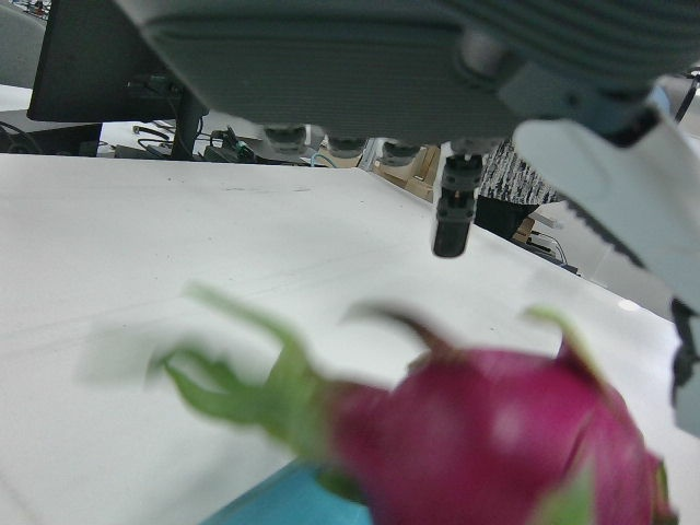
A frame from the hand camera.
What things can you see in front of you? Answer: I can see a pink dragon fruit with green tips, something blue beneath it, a white table, a black monitor, cables, cardboard boxes and parts of a robot hand.
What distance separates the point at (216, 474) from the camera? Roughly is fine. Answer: 32 centimetres
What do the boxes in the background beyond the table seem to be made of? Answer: Brown cardboard
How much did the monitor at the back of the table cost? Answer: I can't tell from the photo.
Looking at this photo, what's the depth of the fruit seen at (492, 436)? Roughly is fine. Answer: 12 centimetres
